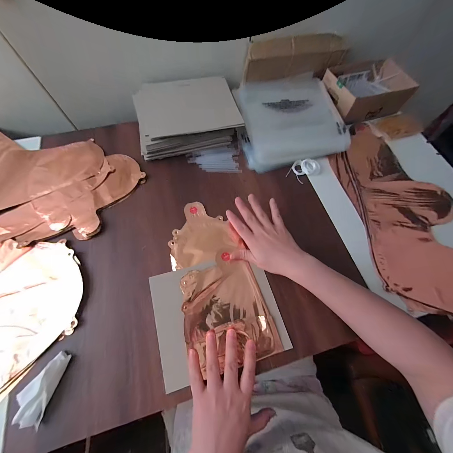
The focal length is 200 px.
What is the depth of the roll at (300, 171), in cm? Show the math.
Opposite edges: (286, 176), (314, 159)
Real span ≈ 7.2 cm
Span in pixels = √((314 − 286)² + (176 − 159)²) = 33 px
Depth = focal length × real span ÷ span in pixels = 200 × 7.2 ÷ 33 = 43.6 cm
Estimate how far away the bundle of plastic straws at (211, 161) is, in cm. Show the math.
Opposite edges: (187, 159), (238, 159)
Real span ≈ 11.3 cm
Span in pixels = 238 − 187 = 51 px
Depth = focal length × real span ÷ span in pixels = 200 × 11.3 ÷ 51 = 44.3 cm
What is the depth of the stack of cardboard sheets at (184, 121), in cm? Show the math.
Opposite edges: (138, 123), (238, 108)
Real span ≈ 23.3 cm
Span in pixels = √((238 − 138)² + (123 − 108)²) = 101 px
Depth = focal length × real span ÷ span in pixels = 200 × 23.3 ÷ 101 = 46.1 cm
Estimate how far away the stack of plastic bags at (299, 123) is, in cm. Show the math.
Opposite edges: (242, 148), (344, 122)
Real span ≈ 24.5 cm
Span in pixels = √((344 − 242)² + (148 − 122)²) = 105 px
Depth = focal length × real span ÷ span in pixels = 200 × 24.5 ÷ 105 = 46.7 cm
